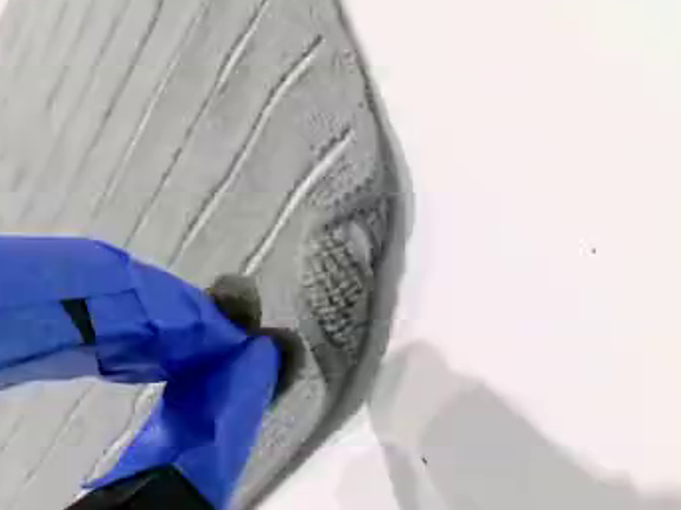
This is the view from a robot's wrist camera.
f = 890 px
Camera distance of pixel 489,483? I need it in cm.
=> The camera is 13.7 centimeters from pixel 489,483.
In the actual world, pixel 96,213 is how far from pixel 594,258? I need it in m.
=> 0.198 meters
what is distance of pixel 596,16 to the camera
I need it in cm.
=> 13.2 centimeters or so.
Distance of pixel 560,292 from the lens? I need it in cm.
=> It's roughly 13.1 centimeters from the lens.
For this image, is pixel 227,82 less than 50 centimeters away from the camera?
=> yep
